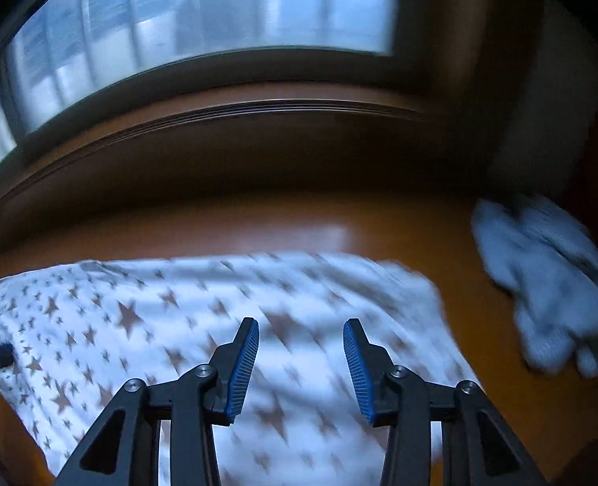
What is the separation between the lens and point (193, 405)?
5.8cm

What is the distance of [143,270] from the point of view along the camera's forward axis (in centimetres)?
21.3

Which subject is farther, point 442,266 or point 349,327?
point 442,266

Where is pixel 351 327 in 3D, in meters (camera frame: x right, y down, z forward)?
(0.026, 0.041, 0.112)

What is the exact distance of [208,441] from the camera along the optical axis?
4.8cm

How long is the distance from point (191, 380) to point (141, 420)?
0.025 metres

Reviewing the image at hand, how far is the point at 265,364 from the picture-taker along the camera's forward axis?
16.7 centimetres

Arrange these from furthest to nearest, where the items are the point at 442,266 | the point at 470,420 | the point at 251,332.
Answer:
the point at 442,266, the point at 251,332, the point at 470,420

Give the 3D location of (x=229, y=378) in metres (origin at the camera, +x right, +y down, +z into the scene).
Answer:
(-0.025, 0.049, 0.076)

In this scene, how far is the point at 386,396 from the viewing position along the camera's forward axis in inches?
2.70

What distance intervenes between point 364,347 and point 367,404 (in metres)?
0.029

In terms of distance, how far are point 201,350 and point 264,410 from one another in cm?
6.8

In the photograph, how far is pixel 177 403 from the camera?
0.058 metres

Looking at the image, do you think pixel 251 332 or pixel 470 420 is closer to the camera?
pixel 470 420

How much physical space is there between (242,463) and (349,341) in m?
0.126

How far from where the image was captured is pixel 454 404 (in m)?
0.060

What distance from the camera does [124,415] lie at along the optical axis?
0.164ft

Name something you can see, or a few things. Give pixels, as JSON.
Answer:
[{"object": "crumpled grey-blue cloth", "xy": [543, 289]}, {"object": "bare tabletop", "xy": [297, 234]}]
